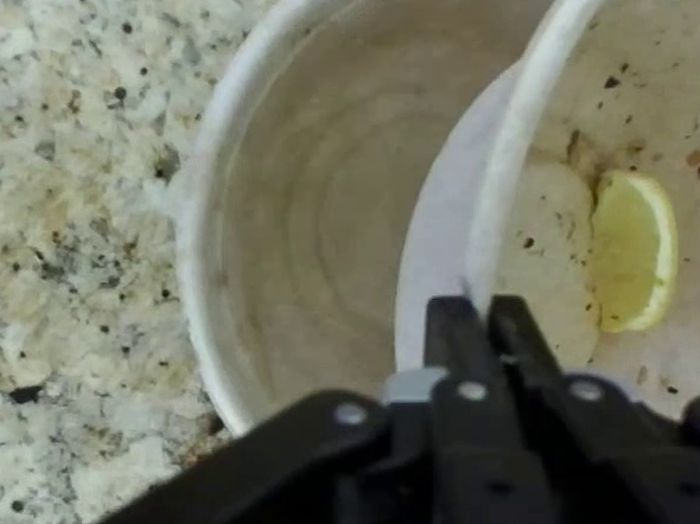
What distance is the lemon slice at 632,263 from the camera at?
About 24.8 cm.

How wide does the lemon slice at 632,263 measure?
About 2.3 cm.

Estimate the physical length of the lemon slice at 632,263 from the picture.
About 4.5 cm.

